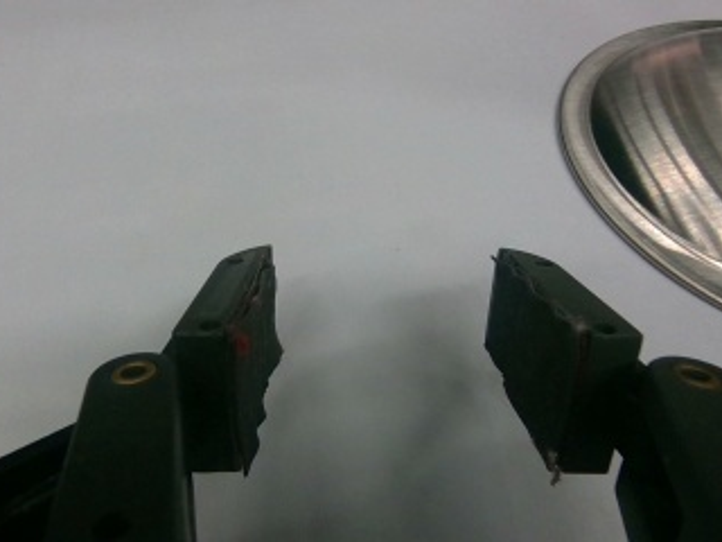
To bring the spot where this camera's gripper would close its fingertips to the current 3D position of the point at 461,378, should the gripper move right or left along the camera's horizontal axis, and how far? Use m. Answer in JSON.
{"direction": "right", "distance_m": 0.019}

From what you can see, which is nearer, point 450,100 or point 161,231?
point 161,231

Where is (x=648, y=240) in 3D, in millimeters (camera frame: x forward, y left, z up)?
(138, -79, 8)

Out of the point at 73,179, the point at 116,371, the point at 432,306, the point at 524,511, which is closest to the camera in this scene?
the point at 116,371

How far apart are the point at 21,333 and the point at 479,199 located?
132 mm

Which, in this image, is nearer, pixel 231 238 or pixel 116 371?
pixel 116 371

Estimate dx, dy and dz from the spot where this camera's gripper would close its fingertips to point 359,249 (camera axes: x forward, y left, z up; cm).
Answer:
(2.7, 0.5, 0.8)

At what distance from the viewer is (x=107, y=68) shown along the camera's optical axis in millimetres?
187

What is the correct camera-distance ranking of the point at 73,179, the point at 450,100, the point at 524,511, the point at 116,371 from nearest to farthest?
1. the point at 116,371
2. the point at 524,511
3. the point at 73,179
4. the point at 450,100

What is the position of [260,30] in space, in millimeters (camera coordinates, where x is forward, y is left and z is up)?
(202, 42, 101)

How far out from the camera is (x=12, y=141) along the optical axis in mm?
163

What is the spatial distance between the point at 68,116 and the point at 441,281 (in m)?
0.144

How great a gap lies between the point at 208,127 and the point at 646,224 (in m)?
0.141

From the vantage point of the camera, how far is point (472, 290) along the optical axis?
13.2 cm

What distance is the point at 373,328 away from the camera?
0.408ft

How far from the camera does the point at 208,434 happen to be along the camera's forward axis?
0.069 meters

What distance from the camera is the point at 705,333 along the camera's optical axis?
4.92 inches

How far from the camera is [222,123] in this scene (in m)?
0.169

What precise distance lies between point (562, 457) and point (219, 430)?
4.9 cm

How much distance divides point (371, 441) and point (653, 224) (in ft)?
0.326

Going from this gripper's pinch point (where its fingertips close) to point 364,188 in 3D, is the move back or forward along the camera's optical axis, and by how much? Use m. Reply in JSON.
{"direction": "forward", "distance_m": 0.040}

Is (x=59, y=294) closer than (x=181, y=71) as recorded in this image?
Yes

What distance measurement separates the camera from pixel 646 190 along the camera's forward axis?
15.0 centimetres

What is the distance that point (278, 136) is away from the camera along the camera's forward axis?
0.543ft

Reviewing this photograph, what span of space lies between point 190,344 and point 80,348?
72mm

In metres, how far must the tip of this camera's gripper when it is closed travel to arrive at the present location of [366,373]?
0.024

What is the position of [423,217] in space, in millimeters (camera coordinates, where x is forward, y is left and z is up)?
(146, -18, 16)
